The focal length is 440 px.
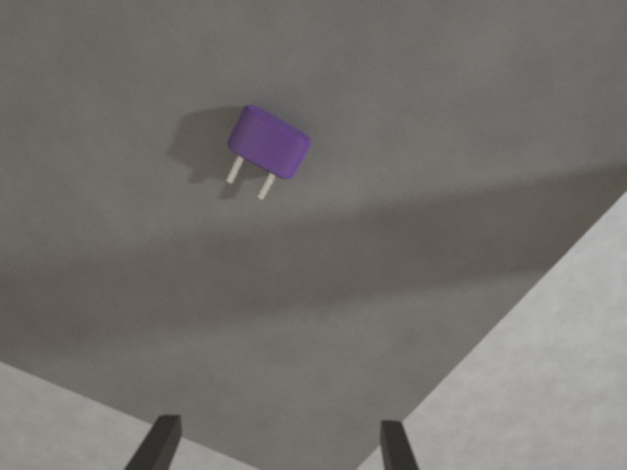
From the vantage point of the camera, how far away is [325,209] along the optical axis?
10.01 inches

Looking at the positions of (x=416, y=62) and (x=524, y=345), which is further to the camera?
(x=524, y=345)

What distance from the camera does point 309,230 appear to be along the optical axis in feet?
0.855

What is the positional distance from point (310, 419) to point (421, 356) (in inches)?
3.88

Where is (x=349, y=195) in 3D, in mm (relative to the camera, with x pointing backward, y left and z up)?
(-250, -21, 23)

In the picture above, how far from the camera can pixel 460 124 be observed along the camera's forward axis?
0.760ft

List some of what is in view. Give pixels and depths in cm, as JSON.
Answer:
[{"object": "plug", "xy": [266, 146], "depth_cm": 22.0}]

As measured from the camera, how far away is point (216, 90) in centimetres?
22.8

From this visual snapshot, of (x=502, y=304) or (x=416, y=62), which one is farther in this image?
(x=502, y=304)

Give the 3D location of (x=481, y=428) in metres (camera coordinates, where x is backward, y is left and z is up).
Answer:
(-1.318, -0.508, -0.585)

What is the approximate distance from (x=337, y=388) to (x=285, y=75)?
0.214 m

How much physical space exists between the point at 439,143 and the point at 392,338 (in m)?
0.133

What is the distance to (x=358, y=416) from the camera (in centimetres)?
32.4

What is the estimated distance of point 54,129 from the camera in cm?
23.9

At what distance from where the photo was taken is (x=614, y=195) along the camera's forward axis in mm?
246

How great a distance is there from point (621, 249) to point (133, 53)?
3.884 ft

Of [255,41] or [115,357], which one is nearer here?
[255,41]

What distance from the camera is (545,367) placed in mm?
1213
